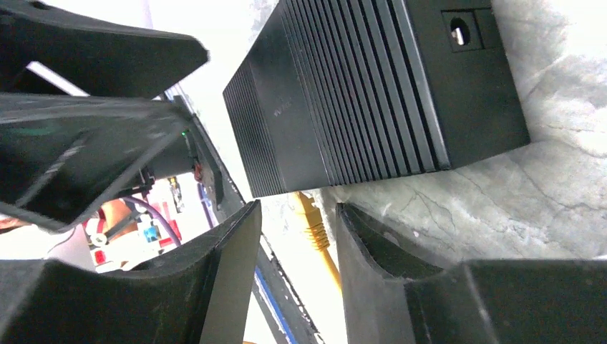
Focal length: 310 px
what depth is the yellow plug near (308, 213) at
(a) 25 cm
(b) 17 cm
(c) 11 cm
b

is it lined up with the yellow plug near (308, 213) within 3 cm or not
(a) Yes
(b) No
a

